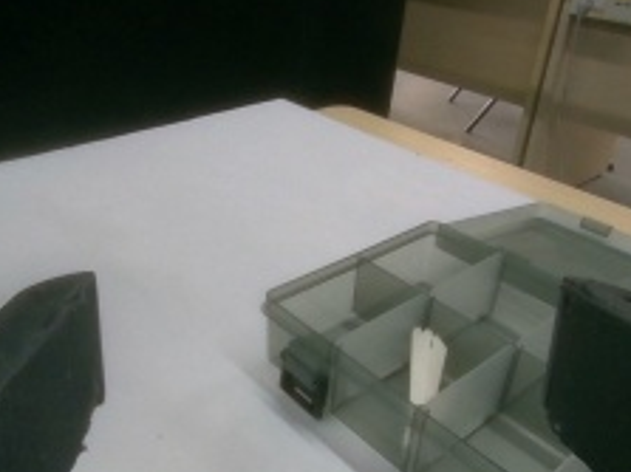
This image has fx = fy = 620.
### Depth reading at the surface at (606, 15)?
Maybe 1.55m.

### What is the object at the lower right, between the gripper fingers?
It is a see-through plastic organizer divided into compartments.

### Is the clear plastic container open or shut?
It is open, with its lid folded back.

### Which has the lower depth value, the surface at (558, 120) or the compartment box @ (519, 351)?
Closer: the compartment box @ (519, 351)

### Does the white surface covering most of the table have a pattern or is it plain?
It is plain white with no visible pattern.

### Give the depth of the surface at (264, 402) relative to the camera.
The camera is 0.29m from the surface at (264, 402).

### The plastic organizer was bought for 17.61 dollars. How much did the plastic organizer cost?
17.61 dollars

